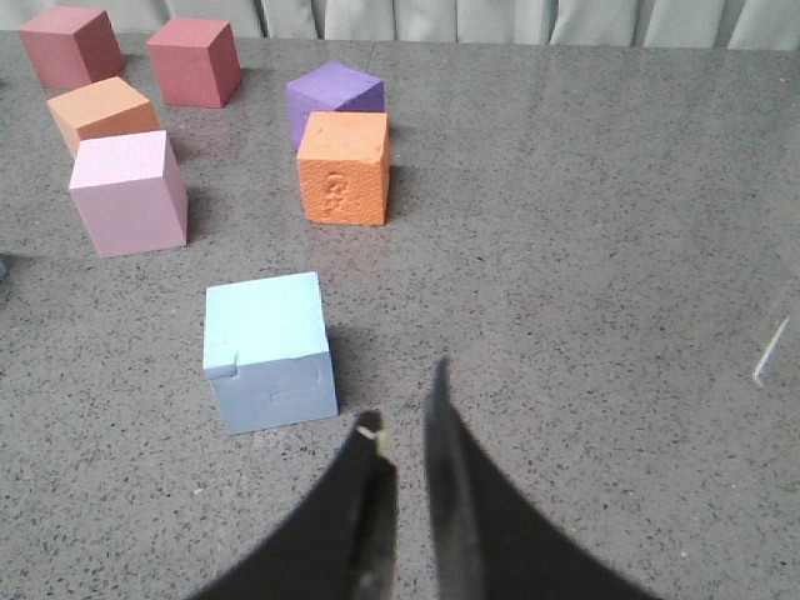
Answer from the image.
For the next grasp on the purple cube at 334,86, shift left or shift right?
Answer:
The side of the gripper that the purple cube at 334,86 is on is the left.
Give the horizontal offset in the image from the fingertips to the paler block at 268,368.
Answer:
Measured sideways from the fingers, the position of the paler block at 268,368 is 6.8 centimetres to the left.
Please estimate how far the paler block at 268,368 lies ahead of the gripper tips along its pointing axis.
Answer:
In the gripper's forward direction, the gap from the tips to the paler block at 268,368 measures 17.6 centimetres.
